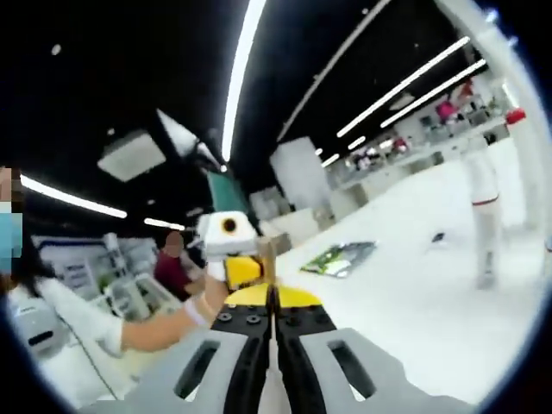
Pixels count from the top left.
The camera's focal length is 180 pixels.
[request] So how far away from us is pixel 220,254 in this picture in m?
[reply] It's about 0.24 m away.
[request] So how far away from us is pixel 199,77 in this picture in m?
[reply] It's about 1.88 m away.
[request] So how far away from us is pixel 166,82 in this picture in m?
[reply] It's about 1.70 m away.
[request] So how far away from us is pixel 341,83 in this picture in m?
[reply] It's about 2.92 m away.
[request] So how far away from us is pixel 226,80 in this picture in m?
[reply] It's about 2.12 m away.
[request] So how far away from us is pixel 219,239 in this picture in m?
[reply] It's about 0.25 m away.
